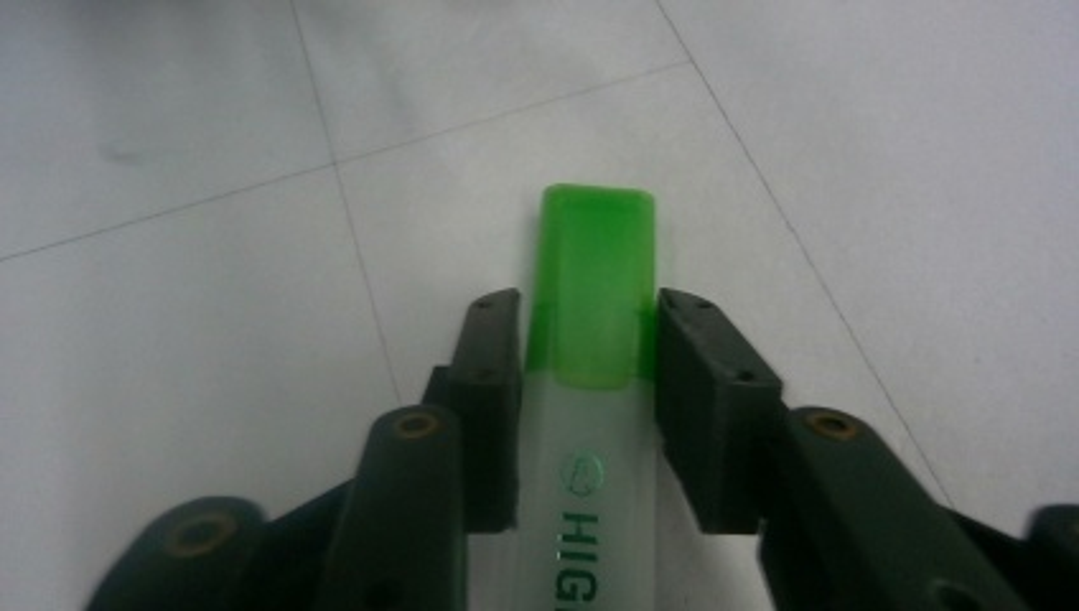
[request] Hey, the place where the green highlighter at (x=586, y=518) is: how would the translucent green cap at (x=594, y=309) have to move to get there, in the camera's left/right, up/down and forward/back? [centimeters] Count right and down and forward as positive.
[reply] (-0.1, +3.2, -0.1)
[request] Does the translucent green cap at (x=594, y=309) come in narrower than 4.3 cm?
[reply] Yes
